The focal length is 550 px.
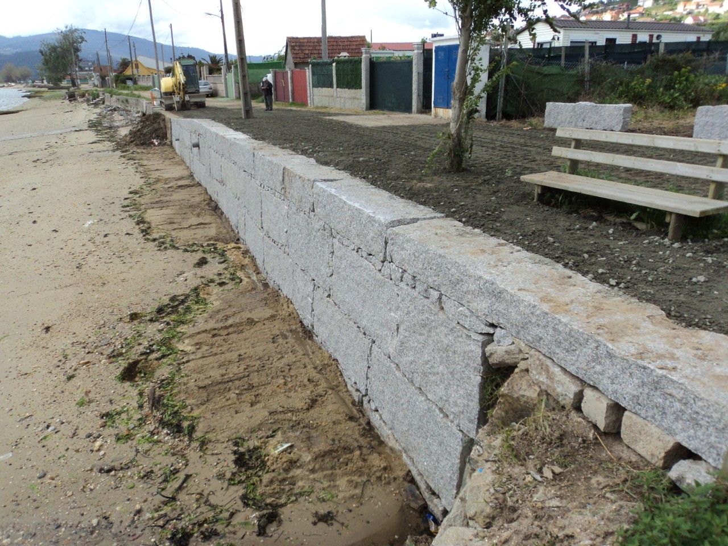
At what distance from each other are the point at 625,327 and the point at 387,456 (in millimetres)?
2211

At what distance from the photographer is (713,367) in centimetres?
183

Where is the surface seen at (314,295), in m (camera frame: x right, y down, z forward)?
(-0.46, 0.21, 5.14)

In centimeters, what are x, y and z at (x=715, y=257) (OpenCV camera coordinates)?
(207, -9, 322)

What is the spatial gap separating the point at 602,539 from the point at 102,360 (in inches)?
186

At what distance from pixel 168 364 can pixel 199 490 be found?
178 centimetres

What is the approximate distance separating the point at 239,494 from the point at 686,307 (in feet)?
9.31

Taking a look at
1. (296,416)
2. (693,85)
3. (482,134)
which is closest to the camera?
(296,416)

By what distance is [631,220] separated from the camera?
399 cm

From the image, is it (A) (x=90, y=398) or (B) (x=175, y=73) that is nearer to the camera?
(A) (x=90, y=398)

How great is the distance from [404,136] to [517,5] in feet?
14.5

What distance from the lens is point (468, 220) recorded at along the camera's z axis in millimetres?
4160

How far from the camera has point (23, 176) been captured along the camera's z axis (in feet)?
50.1

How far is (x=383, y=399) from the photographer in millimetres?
3898

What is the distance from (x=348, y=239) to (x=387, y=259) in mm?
668

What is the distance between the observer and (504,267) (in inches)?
107

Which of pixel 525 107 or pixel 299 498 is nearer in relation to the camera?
pixel 299 498

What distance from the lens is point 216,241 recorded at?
342 inches

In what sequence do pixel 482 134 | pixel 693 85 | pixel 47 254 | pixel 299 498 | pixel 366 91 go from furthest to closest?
pixel 366 91
pixel 693 85
pixel 482 134
pixel 47 254
pixel 299 498

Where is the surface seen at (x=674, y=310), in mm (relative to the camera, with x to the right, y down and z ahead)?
(1468, 179, 2580)

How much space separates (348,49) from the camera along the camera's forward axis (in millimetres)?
35312

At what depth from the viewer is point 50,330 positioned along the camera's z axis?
587 centimetres
